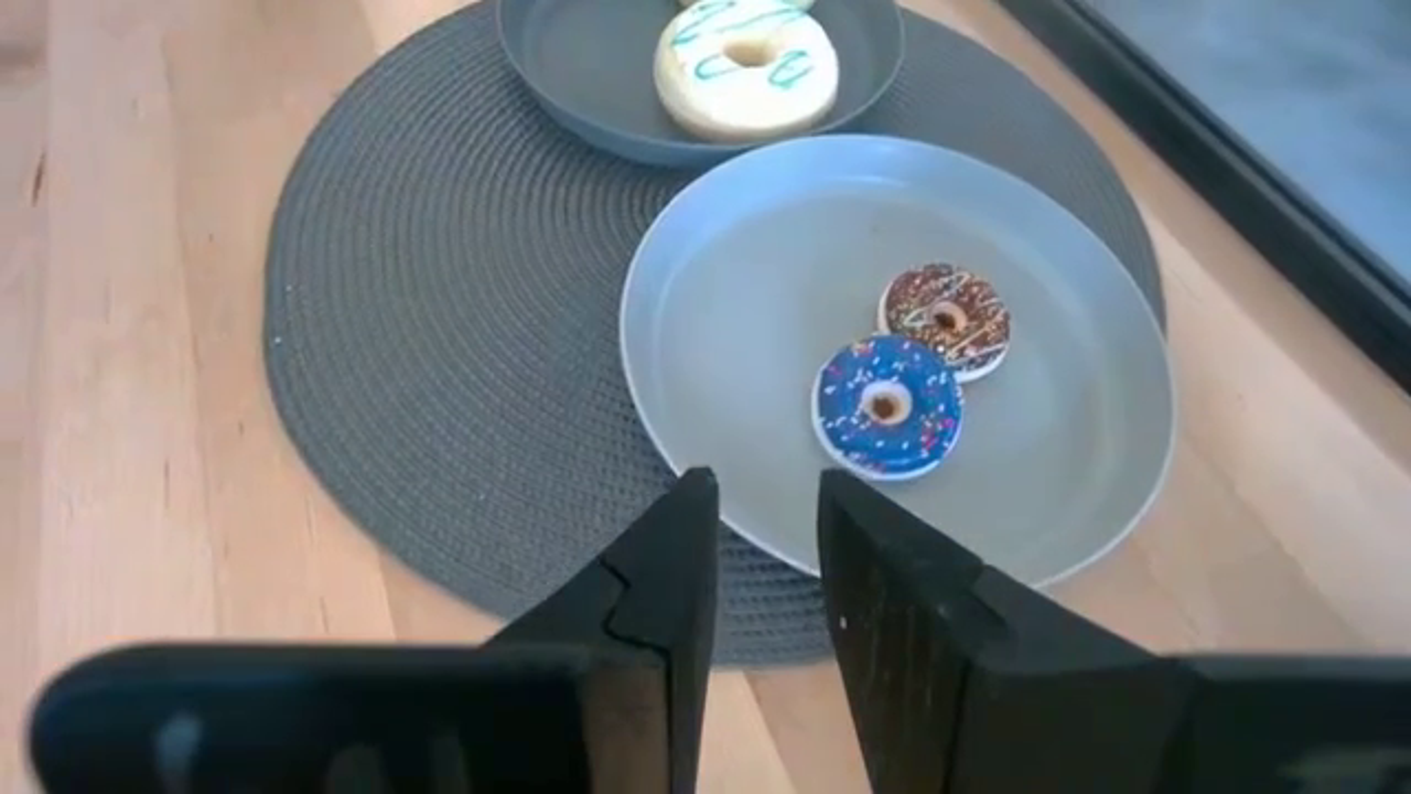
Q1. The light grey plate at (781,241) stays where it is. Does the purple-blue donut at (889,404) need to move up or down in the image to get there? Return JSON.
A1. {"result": "up"}

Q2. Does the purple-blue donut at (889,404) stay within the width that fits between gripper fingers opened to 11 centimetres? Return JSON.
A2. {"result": true}

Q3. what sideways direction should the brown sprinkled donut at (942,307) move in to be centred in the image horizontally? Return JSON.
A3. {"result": "left"}

